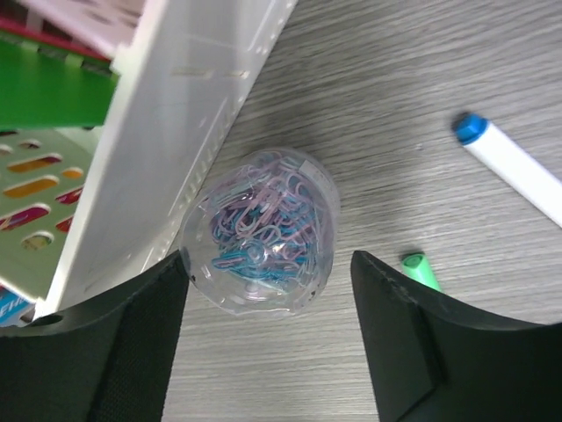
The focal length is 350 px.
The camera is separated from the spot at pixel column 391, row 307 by 0.101 meters.
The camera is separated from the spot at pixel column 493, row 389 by 0.059 meters.
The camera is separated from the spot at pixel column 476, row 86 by 0.137 meters.
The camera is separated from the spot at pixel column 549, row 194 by 0.138 meters.
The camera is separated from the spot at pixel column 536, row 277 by 0.159 meters.
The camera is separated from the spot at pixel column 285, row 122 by 0.158 meters.
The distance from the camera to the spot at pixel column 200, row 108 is 0.116 meters.
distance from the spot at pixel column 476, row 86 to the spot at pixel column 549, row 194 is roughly 0.053 meters
